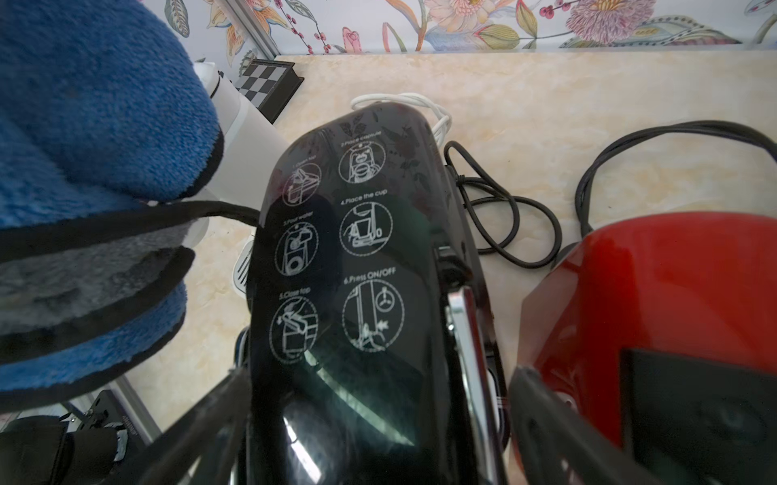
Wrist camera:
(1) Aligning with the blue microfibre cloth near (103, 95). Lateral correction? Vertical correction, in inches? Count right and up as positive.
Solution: (-3.2, 3.4)
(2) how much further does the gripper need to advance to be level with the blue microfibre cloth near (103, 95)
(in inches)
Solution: 0.9
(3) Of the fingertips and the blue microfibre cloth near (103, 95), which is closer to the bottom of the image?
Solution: the fingertips
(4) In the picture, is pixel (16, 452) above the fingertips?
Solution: no
